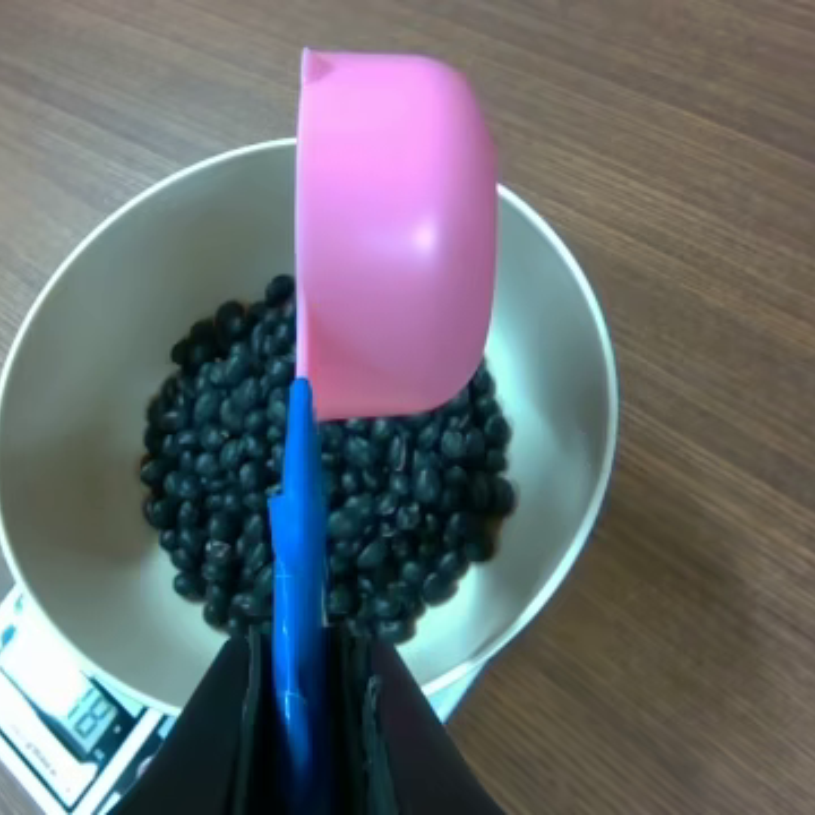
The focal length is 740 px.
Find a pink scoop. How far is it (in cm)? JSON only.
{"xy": [395, 146], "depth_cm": 12.2}
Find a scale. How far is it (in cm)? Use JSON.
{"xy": [73, 734], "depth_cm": 25.5}
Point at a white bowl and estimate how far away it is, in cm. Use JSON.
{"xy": [189, 252], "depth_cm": 24.7}
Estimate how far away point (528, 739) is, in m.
0.24
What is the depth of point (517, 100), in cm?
34.4
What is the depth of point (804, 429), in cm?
26.1
